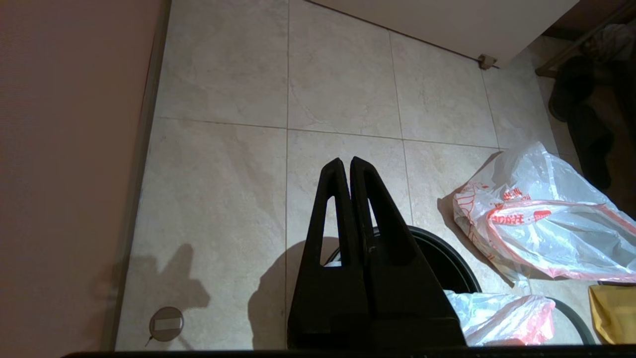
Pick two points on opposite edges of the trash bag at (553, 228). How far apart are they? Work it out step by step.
Physical span ≈ 27.2 cm
Opposite edges: (509, 279), (592, 185)
Span in pixels = sqrt((592 - 509)^2 + (279 - 185)^2) = 125 px
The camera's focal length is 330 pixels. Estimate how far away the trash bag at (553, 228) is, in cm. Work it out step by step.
Depth = focal length * physical span / span in pixels = 330 * 27.2 / 125 = 71.8 cm
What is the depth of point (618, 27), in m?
1.11
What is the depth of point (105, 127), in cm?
52.3
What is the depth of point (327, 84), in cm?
88.2
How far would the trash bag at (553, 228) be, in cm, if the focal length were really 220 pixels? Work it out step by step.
Depth = focal length * physical span / span in pixels = 220 * 27.2 / 125 = 47.9 cm
